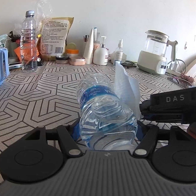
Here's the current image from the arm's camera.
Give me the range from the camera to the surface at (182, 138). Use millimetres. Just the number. 67
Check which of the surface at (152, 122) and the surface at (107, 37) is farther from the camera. surface at (107, 37)
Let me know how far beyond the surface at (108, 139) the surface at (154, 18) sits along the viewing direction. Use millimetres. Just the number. 485
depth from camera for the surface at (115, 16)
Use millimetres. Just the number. 559
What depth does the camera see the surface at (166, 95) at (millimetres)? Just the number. 104
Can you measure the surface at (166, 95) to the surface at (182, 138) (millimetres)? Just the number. 52
